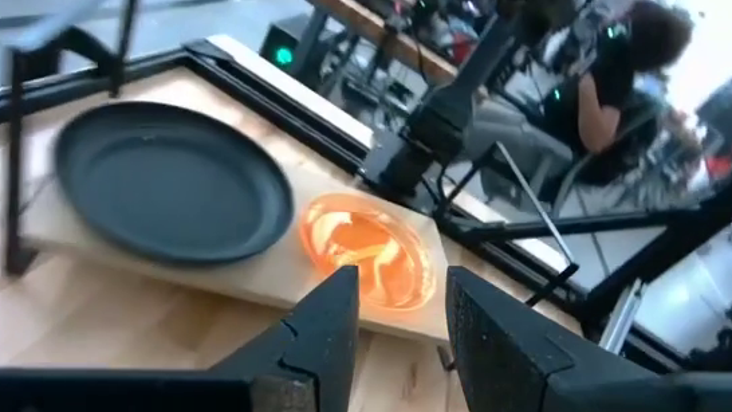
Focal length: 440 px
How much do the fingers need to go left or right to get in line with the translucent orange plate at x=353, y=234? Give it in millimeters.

27 left

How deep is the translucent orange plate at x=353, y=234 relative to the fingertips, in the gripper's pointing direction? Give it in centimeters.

32.0

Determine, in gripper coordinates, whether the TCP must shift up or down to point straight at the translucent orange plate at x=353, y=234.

down

